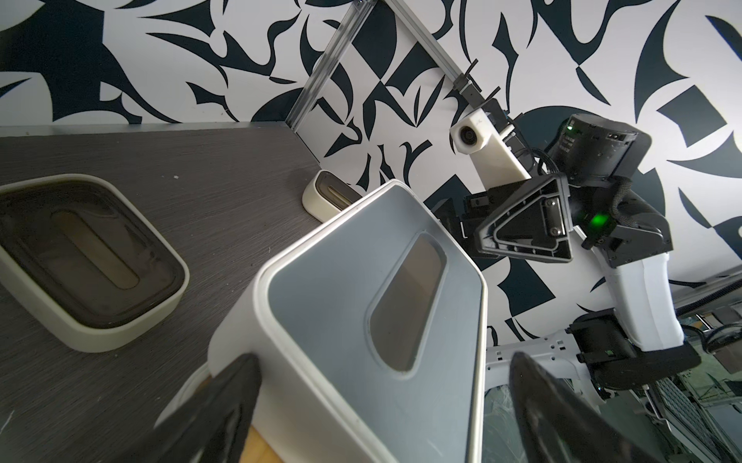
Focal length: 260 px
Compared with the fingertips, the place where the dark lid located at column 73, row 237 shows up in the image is higher.
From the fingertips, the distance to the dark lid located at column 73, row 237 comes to 16 in.
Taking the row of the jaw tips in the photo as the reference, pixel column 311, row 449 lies below it.
